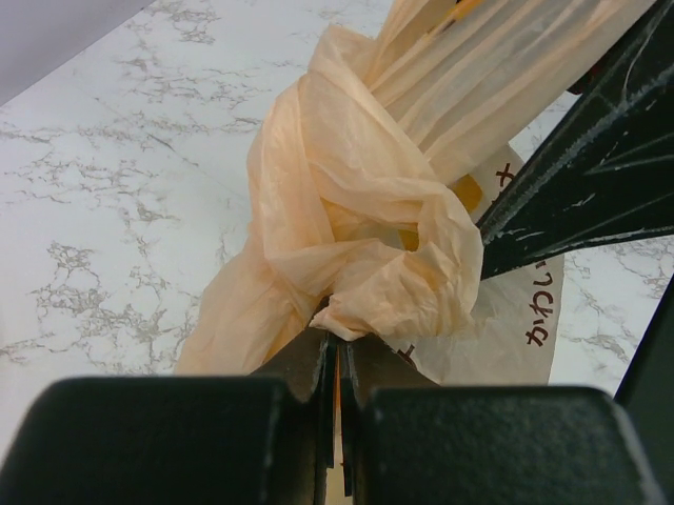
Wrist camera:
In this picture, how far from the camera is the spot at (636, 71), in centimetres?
I'd say 8.2 cm.
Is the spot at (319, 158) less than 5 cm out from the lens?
no
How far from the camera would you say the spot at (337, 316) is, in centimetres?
9.6 cm.
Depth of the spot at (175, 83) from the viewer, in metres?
Around 0.497 m.
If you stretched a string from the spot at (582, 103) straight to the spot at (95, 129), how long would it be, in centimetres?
Around 52.1 cm.
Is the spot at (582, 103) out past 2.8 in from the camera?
yes
